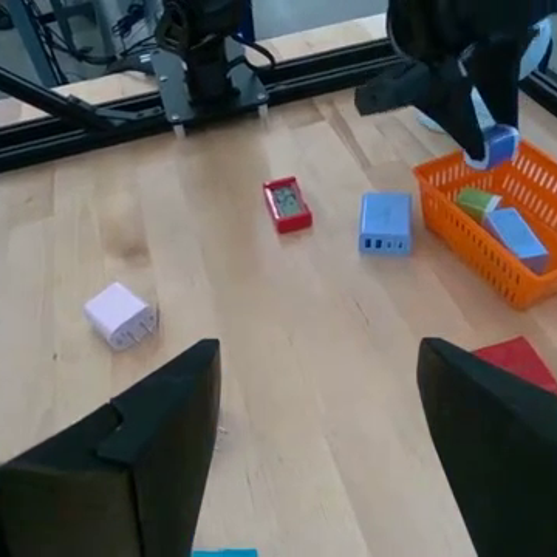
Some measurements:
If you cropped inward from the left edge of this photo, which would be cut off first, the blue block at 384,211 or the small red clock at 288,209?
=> the small red clock
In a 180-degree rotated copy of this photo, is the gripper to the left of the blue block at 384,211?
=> no
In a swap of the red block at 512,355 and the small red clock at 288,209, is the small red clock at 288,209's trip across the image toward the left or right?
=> right
